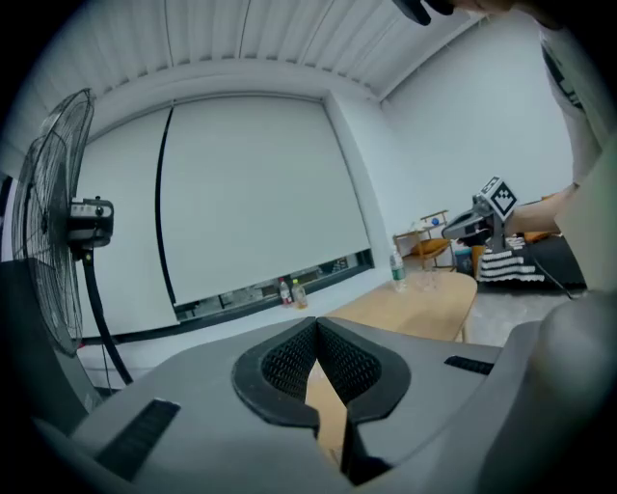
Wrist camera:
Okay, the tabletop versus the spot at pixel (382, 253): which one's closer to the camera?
tabletop

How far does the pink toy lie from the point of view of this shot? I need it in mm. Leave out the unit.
not found

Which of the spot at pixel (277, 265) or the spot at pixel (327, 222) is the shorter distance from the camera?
spot at pixel (277, 265)

